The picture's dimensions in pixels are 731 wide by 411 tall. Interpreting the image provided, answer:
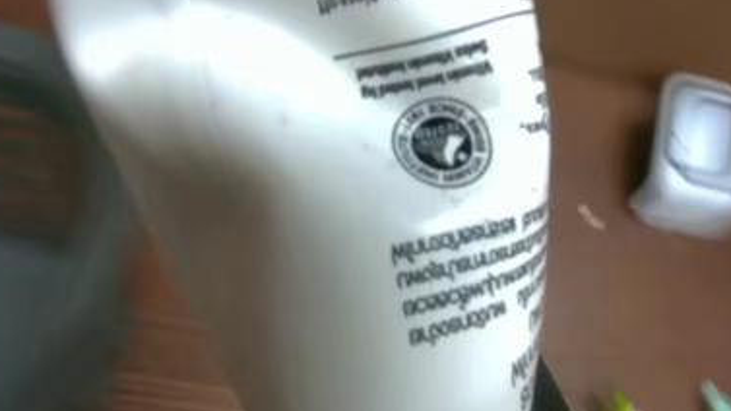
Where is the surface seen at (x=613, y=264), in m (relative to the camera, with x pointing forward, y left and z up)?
(0.594, -0.239, -0.056)

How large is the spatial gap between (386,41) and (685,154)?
58.3 centimetres

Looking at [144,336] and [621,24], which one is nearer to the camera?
[144,336]

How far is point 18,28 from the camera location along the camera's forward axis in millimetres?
582

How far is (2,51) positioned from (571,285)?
54.6 centimetres

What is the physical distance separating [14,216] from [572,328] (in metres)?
0.48

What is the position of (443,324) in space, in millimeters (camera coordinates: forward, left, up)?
(67, -8, -12)

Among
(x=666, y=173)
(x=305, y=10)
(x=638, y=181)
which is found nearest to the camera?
(x=305, y=10)

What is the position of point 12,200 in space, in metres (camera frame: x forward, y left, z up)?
(0.526, 0.282, 0.005)

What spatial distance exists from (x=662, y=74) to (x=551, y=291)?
0.28m

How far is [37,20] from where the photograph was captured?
23.18 inches

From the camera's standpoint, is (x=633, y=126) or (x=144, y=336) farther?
(x=633, y=126)

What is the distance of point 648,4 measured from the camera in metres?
0.57

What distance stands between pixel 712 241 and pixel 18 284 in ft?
2.04

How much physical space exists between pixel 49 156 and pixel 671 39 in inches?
23.22

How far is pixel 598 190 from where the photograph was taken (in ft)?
2.03

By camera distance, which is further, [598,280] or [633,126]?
[633,126]

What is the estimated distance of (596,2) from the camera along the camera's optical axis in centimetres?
58.0

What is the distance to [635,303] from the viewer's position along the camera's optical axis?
1.916 ft

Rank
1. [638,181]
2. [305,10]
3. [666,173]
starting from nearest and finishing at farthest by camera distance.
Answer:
[305,10] → [666,173] → [638,181]

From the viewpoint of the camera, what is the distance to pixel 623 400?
0.51 meters

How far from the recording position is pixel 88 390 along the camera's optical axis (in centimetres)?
46.5

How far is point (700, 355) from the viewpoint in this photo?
57.7 centimetres
